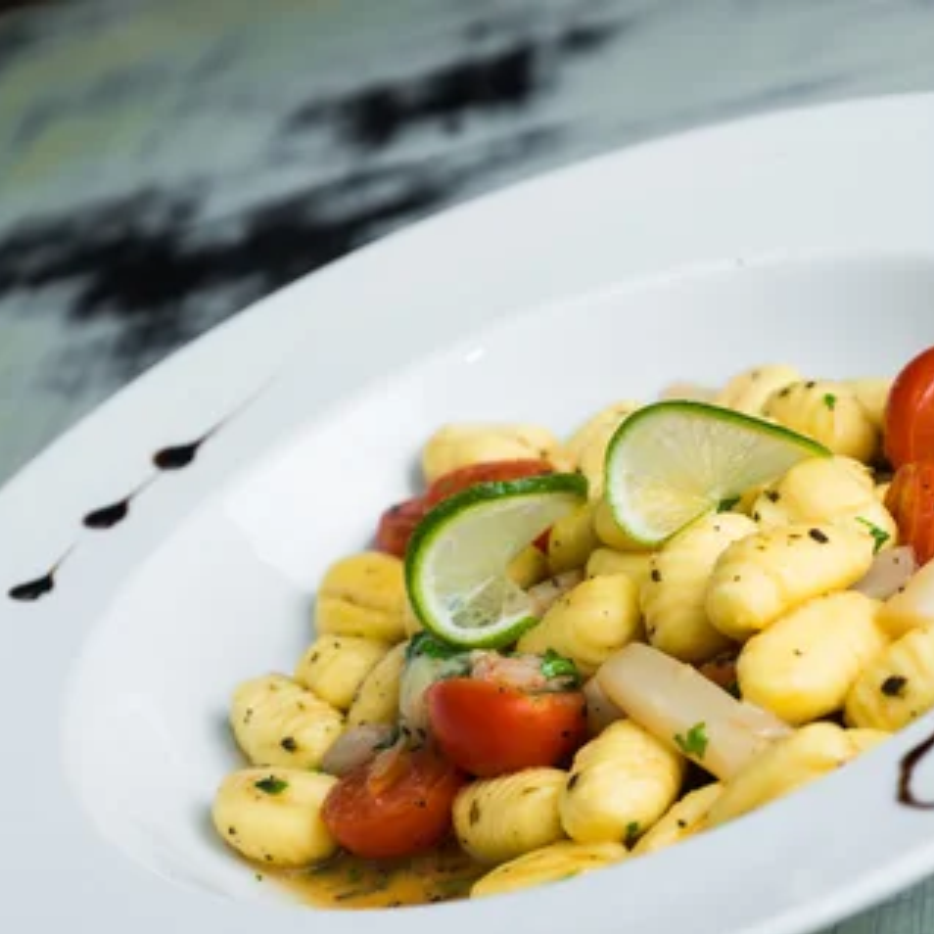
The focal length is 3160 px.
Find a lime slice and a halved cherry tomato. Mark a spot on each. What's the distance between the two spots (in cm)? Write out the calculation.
Lime slice: pixel (691, 465), depth ≈ 54.2 cm
Halved cherry tomato: pixel (442, 491), depth ≈ 58.4 cm
Gap in the image plane ≈ 4.5 cm
Depth gap = 58.4 - 54.2 = 4.2 cm
Total distance = √(gap in the image plane² + depth gap²) = √(4.5² + 4.2²) = 6.2 cm
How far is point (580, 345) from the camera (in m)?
0.610
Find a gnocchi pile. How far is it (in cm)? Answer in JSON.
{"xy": [653, 635], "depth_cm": 52.1}
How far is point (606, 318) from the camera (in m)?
0.607
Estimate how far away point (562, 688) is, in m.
0.525
